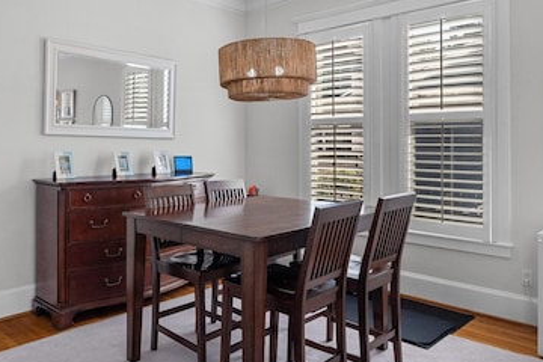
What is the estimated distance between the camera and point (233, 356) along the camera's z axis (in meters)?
2.88

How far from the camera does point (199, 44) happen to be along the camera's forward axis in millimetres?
4610

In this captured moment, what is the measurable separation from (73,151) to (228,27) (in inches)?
86.1

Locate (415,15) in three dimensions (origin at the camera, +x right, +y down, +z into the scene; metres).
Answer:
(1.13, -1.33, 3.99)

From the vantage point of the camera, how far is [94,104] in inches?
146

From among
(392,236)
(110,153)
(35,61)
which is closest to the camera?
(392,236)

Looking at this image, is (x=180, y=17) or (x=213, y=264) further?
(x=180, y=17)

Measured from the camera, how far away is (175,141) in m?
4.45

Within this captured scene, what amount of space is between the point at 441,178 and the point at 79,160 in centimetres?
279

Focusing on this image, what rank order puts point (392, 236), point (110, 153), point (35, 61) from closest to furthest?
point (392, 236) < point (35, 61) < point (110, 153)

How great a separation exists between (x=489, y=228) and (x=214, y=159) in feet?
7.90

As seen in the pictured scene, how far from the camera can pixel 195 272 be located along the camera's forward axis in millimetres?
2598

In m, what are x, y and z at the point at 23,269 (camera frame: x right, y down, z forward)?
(-1.78, 0.64, 3.34)

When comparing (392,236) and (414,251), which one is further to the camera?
(414,251)

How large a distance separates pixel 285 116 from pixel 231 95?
2.03 metres

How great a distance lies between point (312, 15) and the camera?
179 inches

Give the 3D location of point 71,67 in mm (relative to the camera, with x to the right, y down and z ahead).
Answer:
(-1545, -875, 3517)

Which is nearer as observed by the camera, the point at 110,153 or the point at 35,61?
the point at 35,61

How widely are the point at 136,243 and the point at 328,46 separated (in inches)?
108

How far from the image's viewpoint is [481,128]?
3762mm

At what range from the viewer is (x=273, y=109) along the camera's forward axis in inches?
194

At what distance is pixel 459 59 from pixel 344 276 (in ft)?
7.06

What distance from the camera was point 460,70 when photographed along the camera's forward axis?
3805mm
